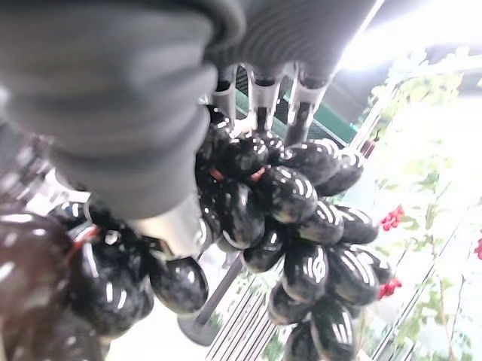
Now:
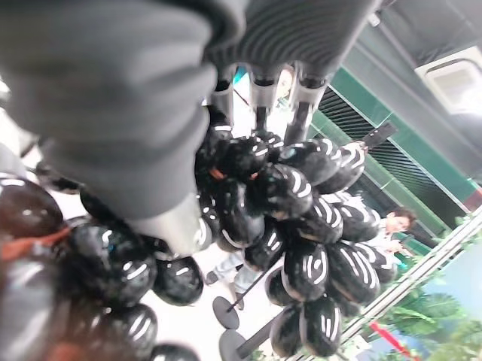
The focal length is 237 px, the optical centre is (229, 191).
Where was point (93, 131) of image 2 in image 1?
on the gripper
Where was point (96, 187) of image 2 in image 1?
on the gripper
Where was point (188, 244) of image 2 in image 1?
on the gripper
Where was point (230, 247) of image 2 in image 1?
on the gripper
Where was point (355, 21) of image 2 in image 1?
on the gripper
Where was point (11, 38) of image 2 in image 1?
on the gripper
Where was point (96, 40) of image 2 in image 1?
on the gripper
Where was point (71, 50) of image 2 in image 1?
on the gripper
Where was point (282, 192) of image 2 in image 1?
moved
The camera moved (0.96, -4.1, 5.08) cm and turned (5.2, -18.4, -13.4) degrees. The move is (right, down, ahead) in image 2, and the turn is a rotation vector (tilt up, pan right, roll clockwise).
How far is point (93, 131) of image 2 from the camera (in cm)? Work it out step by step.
Match in image 1: it moves with the camera, so can't triangulate
Depth ≈ 4.9 cm
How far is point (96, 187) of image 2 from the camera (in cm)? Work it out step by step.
Match in image 1: it moves with the camera, so can't triangulate
Depth ≈ 6.0 cm
